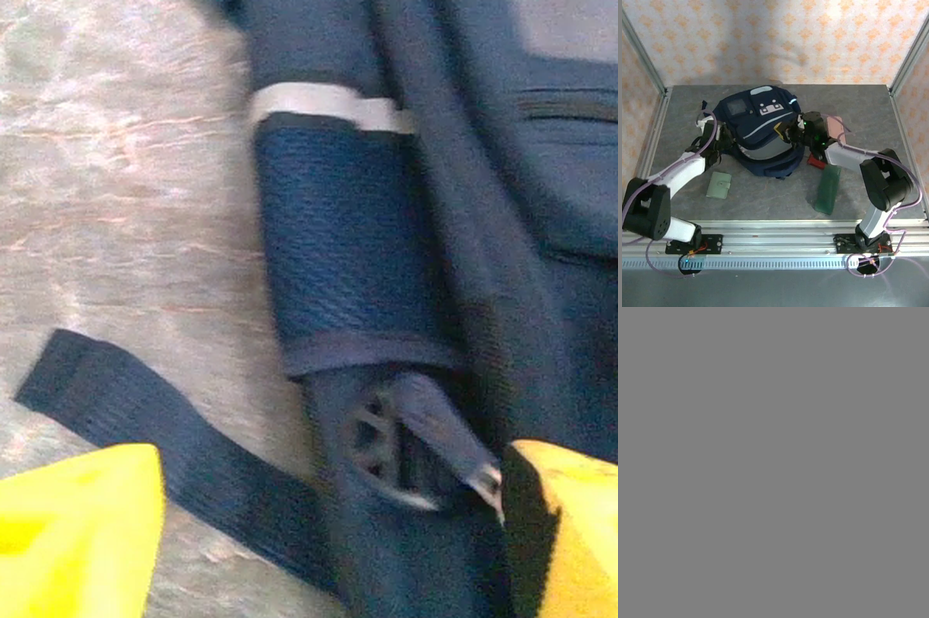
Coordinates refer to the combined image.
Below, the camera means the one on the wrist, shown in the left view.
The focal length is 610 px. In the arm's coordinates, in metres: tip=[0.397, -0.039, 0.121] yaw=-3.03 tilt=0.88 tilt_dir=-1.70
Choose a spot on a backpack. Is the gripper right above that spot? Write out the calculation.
Backpack: at (607, 188)
Spot straight below the gripper: (235, 492)
Offset right in the image ≈ 0.088 m
Offset up in the image ≈ 0.077 m
Image right, in the arm's axes = (cos(yaw), sin(yaw)) = (cos(-3.03), sin(-3.03)) = (-0.994, -0.111)
Image up, in the arm's axes = (-sin(yaw), cos(yaw)) = (0.111, -0.994)
Move = offset right × image right + offset up × image up = 0.088 × (-0.994, -0.111) + 0.077 × (0.111, -0.994) = (-0.079, -0.086) m
New position = tip + move = (0.397, -0.039) + (-0.079, -0.086) = (0.318, -0.125) m
Length of the move = √((-0.079)² + (-0.086)²) = 0.117 m
Lined up (within 0.02 m)? 0.117 ≥ 0.02, so no
